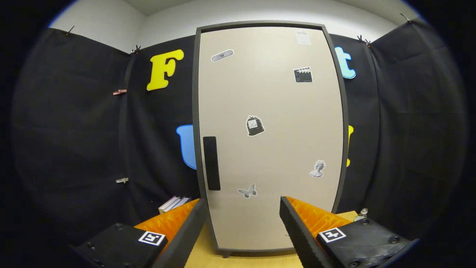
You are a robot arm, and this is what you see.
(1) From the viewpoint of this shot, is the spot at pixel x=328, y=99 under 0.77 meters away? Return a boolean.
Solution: True
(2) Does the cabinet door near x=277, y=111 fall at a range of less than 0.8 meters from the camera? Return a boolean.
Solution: True
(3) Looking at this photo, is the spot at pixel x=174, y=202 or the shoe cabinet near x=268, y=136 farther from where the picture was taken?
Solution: spot at pixel x=174, y=202
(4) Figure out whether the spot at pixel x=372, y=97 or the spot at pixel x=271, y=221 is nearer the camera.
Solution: spot at pixel x=271, y=221
